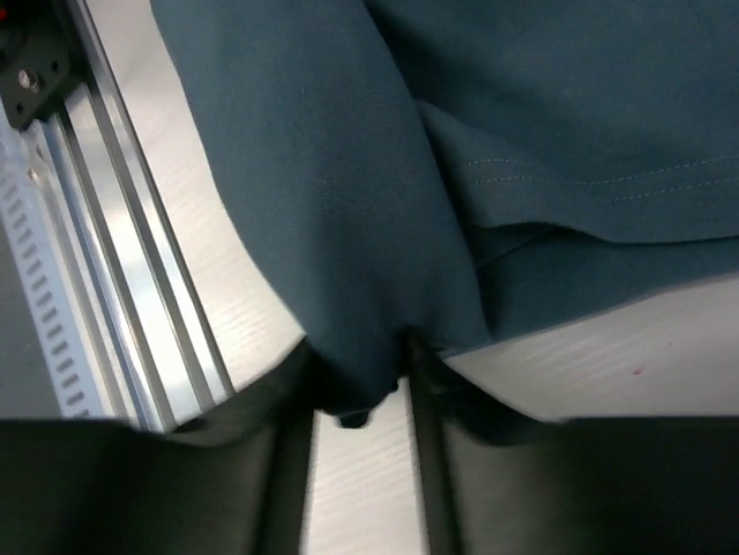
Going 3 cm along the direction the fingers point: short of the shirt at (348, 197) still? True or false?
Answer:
false
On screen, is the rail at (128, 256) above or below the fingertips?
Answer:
above
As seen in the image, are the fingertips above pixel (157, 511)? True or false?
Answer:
true
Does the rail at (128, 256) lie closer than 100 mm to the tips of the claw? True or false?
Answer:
false
